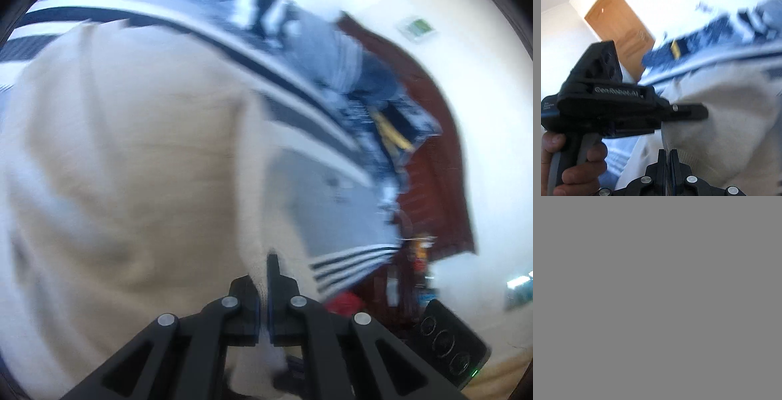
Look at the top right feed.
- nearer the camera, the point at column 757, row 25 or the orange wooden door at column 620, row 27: the point at column 757, row 25
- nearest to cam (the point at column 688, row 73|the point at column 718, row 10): the point at column 688, row 73
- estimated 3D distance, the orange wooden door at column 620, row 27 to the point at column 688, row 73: 1905 mm
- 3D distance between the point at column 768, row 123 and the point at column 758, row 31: 713 mm
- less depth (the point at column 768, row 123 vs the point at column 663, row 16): the point at column 768, row 123
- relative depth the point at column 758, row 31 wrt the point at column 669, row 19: -1111 mm
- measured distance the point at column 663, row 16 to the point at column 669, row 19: 104 mm
